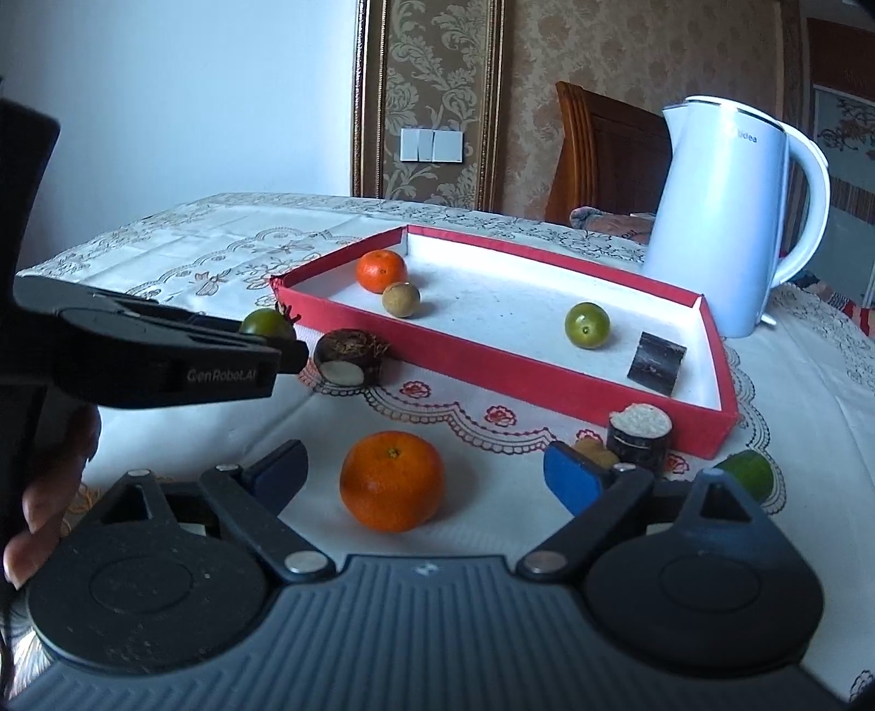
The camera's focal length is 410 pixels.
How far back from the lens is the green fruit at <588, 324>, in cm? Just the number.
27.0
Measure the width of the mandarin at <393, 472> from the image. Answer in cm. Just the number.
4.1
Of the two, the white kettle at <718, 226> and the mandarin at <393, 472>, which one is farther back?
white kettle
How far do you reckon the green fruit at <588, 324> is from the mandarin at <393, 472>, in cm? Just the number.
18.7
